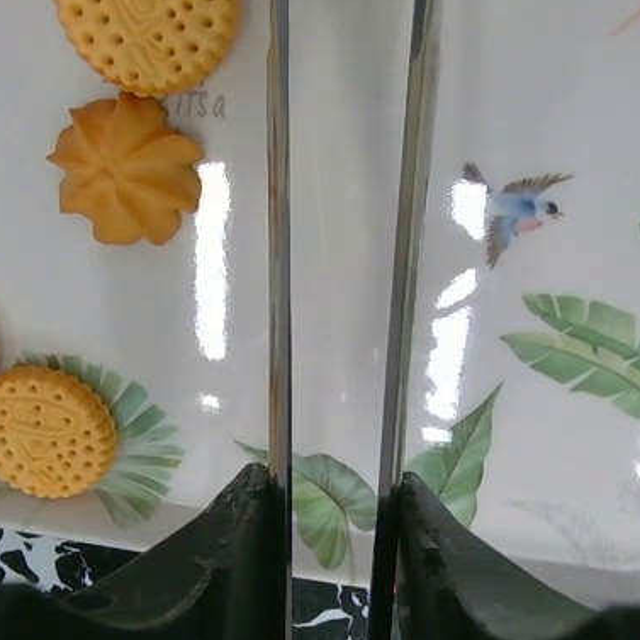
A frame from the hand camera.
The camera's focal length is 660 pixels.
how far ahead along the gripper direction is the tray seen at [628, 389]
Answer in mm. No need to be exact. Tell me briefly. The tray seen at [628, 389] is 58 mm ahead.
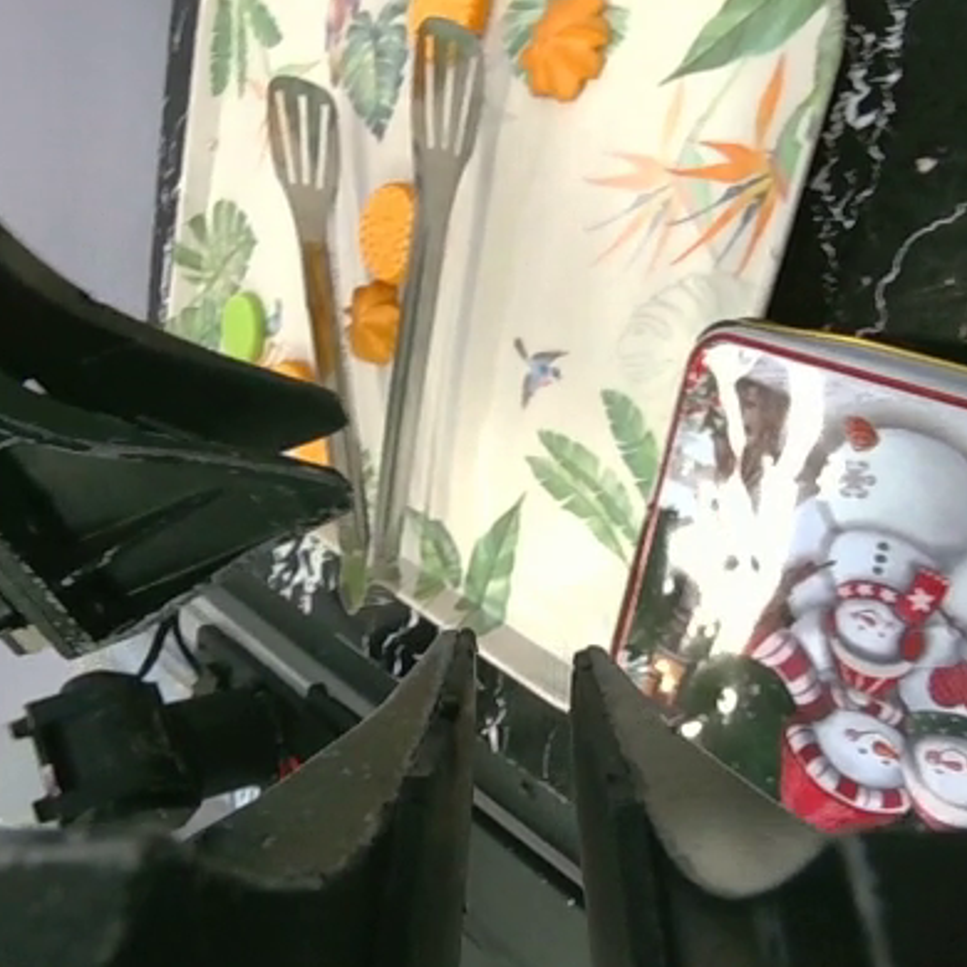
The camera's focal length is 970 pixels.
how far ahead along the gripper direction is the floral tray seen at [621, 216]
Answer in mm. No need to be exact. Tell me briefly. The floral tray seen at [621, 216] is 270 mm ahead.
